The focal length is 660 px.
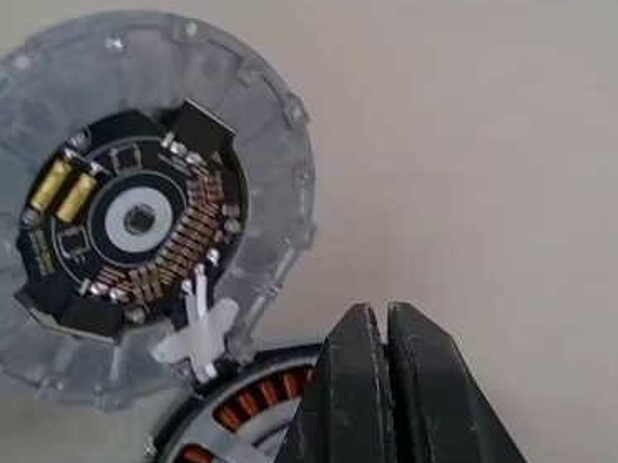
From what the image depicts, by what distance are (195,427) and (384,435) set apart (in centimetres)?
9.3

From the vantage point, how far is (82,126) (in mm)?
130

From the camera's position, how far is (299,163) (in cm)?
15.8

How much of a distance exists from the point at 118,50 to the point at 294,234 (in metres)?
0.062

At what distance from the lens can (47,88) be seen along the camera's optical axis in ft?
0.402

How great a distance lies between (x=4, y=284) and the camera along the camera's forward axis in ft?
0.430

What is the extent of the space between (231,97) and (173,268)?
0.042 meters

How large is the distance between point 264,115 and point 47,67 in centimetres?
4.8

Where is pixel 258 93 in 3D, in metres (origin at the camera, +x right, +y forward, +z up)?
(-0.011, 0.146, 0.031)

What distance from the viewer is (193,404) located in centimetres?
15.7

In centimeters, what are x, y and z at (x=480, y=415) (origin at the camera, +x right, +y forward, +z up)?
(1.9, 7.3, -2.1)

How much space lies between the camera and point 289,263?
16.8 centimetres

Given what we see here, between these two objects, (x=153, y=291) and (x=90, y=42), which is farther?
(x=153, y=291)

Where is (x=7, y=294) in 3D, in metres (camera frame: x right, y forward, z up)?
(-0.061, 0.132, -0.013)

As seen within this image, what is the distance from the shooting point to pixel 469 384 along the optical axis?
0.078 meters

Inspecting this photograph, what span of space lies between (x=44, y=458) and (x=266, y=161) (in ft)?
0.385

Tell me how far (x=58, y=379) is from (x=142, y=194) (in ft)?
0.143

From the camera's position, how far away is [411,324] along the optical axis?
0.089 m

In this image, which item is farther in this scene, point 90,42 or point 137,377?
point 137,377

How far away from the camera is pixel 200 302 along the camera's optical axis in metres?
0.157
